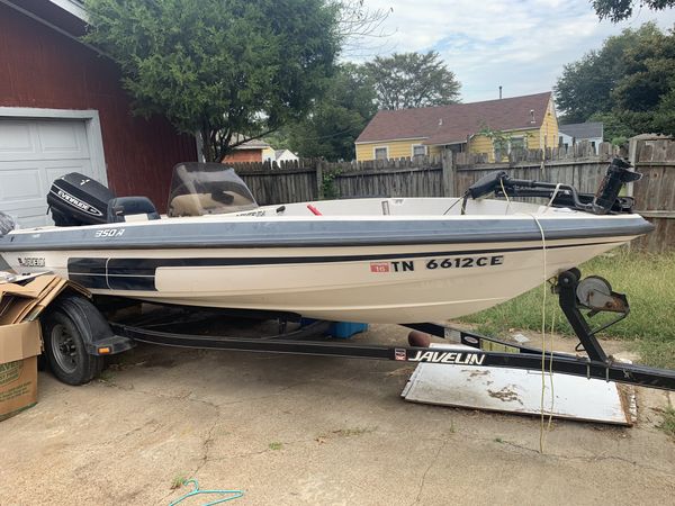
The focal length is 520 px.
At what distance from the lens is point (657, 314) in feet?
14.5

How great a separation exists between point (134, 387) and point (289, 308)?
5.03ft

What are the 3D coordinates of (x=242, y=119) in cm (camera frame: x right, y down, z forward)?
(-147, -206, 808)

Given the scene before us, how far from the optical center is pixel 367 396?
3645 mm

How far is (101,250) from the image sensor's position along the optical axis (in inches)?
152

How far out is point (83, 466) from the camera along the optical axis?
2947 millimetres

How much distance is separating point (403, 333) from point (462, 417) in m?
1.69

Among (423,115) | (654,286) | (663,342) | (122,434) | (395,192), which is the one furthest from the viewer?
(423,115)

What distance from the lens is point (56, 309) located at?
4125mm

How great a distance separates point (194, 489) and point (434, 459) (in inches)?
50.0

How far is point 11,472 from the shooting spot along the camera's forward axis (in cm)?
292

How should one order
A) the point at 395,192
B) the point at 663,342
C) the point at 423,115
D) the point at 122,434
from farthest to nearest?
1. the point at 423,115
2. the point at 395,192
3. the point at 663,342
4. the point at 122,434

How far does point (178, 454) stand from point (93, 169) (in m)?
6.21

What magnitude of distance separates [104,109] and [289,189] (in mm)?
3394

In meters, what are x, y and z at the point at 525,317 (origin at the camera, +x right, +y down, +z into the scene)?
(1.74, 0.60, 4.82)

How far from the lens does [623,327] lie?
4.39m

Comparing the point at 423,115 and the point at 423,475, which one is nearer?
the point at 423,475

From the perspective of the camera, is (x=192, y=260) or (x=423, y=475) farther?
(x=192, y=260)

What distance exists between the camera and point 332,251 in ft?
9.94

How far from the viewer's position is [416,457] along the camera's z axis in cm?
285

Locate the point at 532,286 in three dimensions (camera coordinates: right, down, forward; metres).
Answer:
(1.13, 0.19, 3.01)

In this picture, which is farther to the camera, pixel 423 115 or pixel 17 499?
pixel 423 115

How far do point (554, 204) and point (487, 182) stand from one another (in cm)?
42
